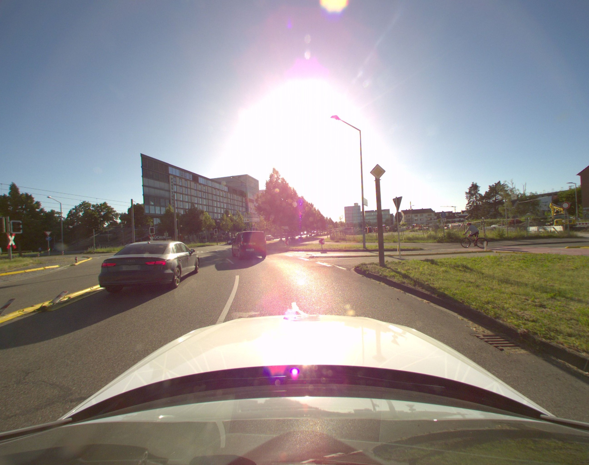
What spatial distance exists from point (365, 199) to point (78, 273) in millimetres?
18039

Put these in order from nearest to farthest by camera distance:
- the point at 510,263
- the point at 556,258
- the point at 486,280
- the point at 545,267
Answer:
the point at 486,280 → the point at 545,267 → the point at 510,263 → the point at 556,258

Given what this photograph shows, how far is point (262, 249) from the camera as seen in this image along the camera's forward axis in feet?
44.5

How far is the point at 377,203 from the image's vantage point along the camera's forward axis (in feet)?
27.5

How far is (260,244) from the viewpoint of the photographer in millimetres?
13504

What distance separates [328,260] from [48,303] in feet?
33.6

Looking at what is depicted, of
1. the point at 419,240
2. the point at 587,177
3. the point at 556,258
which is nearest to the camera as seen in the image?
the point at 556,258

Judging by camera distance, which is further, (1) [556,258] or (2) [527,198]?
(2) [527,198]

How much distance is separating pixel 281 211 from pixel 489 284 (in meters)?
39.4

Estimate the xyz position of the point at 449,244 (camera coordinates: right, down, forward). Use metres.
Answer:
(12.43, 1.08, 18.12)

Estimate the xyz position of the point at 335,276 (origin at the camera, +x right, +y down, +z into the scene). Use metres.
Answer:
(1.27, 1.56, 7.64)

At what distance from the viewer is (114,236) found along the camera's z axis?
2641 inches

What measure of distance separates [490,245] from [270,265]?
1444 centimetres

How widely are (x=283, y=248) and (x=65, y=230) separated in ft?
309

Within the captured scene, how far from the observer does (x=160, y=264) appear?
5.82m

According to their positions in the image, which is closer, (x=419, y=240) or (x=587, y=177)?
(x=419, y=240)

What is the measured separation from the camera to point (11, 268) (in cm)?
1157

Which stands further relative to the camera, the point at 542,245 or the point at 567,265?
the point at 542,245

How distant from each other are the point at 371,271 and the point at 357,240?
73.1ft

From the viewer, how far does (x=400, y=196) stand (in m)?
11.5

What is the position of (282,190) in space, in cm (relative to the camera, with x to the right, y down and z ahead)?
(-304, -763, 4163)

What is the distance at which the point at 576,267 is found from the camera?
21.1 feet

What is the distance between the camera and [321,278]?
7384 mm
